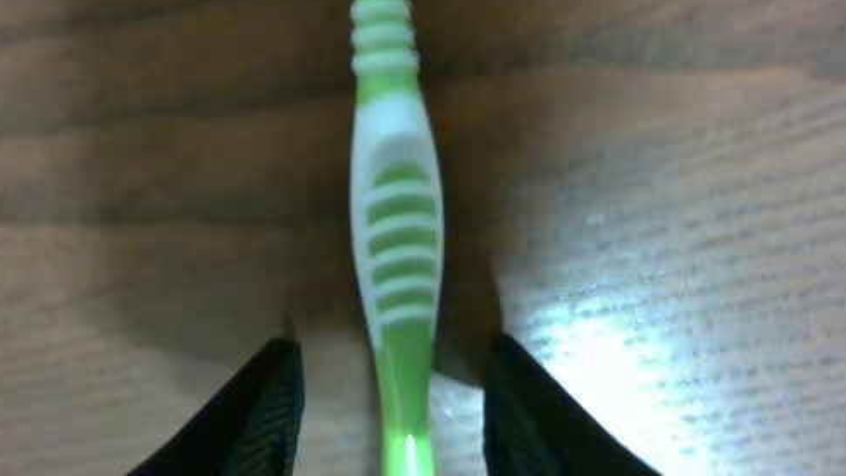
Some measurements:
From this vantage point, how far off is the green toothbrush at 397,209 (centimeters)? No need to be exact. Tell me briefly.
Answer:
8 cm or so.
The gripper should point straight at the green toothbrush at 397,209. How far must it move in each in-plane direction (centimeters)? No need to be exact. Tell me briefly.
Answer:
0 cm to the right and 3 cm up, then it's aligned.
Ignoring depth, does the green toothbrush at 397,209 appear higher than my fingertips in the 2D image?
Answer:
Yes.
